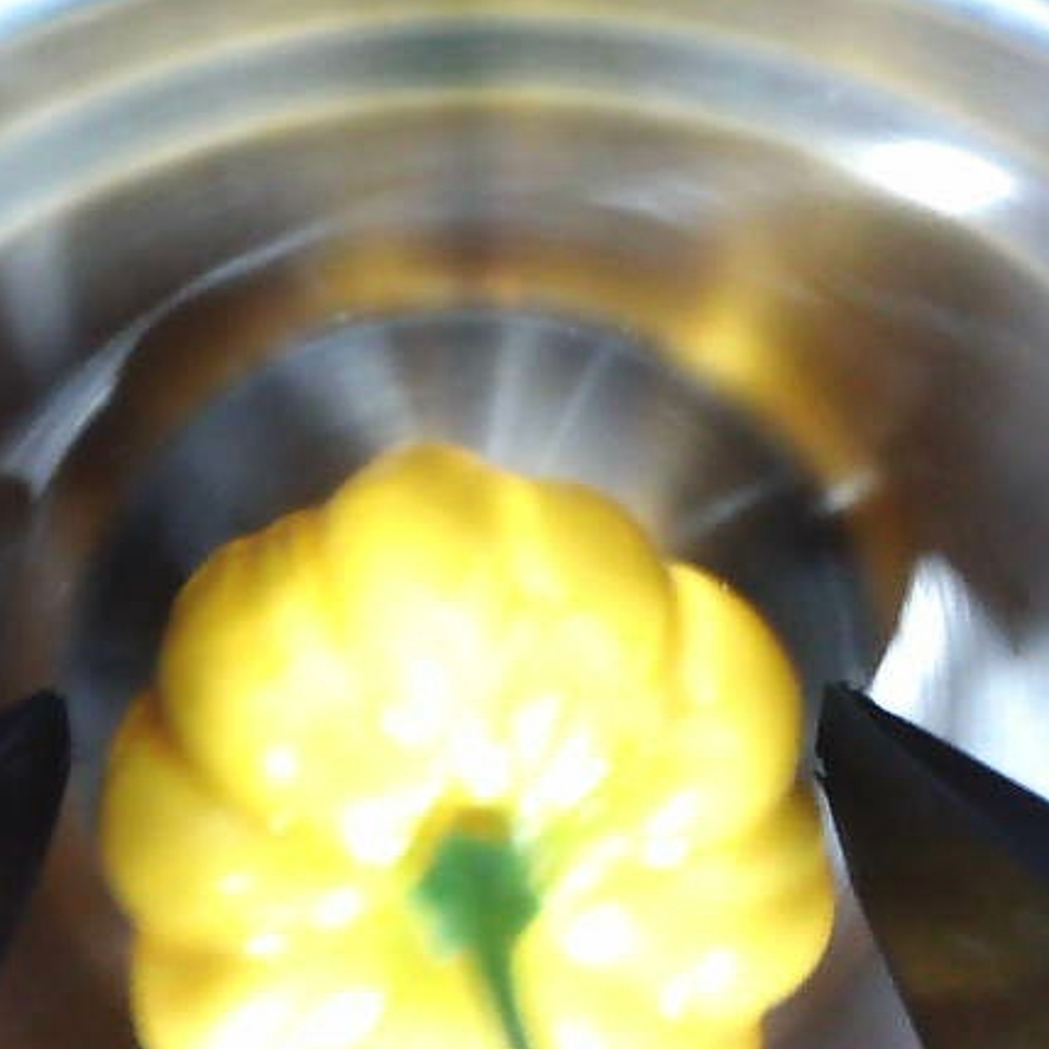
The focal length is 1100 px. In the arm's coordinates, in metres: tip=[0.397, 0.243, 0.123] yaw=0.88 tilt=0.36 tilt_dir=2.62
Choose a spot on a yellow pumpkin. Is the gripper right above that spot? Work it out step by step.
Yellow pumpkin: pixel (473, 734)
Going straight down, the gripper lands at: (451, 726)
Error right in the picture ≈ 0.003 m
Error up in the picture ≈ 0.006 m
Picture right, in the arm's axes = (cos(yaw), sin(yaw)) = (cos(0.88), sin(0.88)) = (0.637, 0.771)
Picture up, in the arm's axes = (-sin(yaw), cos(yaw)) = (-0.771, 0.637)
Move = error right × picture right + error up × picture up = 0.003 × (0.637, 0.771) + 0.006 × (-0.771, 0.637) = (-0.003, 0.006) m
Target = tip + move = (0.397, 0.243) + (-0.003, 0.006) = (0.394, 0.249) m
Distance to move = √((-0.003)² + 0.006²) = 0.007 m
Lined up (within 0.02 m)? 0.007 < 0.02, so yes
